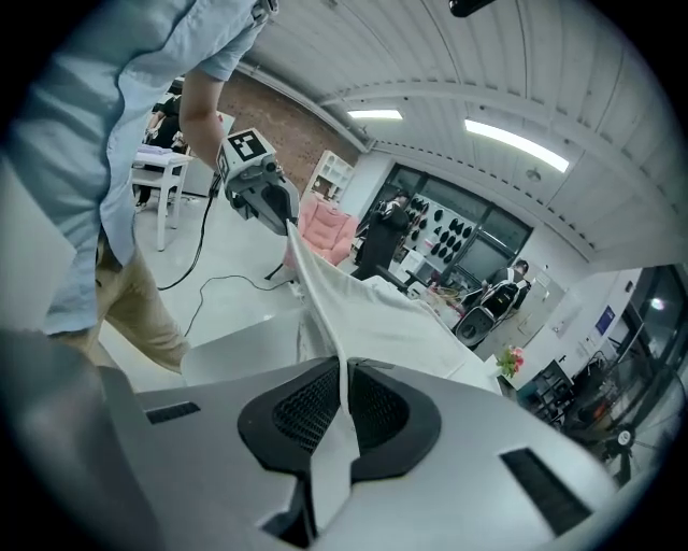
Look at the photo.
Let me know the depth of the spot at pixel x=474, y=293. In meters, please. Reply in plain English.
2.61 m.
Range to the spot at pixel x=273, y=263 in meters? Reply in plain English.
Roughly 1.73 m.
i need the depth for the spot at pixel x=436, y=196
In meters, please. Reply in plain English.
Close to 3.21 m.
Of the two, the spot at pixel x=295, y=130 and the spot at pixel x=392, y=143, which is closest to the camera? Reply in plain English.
Should be the spot at pixel x=295, y=130.
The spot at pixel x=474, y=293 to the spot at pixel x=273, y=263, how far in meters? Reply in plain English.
Roughly 3.41 m.
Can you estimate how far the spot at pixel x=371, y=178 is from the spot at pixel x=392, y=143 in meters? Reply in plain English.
It's about 1.08 m.
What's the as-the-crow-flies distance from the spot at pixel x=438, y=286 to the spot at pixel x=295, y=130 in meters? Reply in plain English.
About 4.70 m apart.
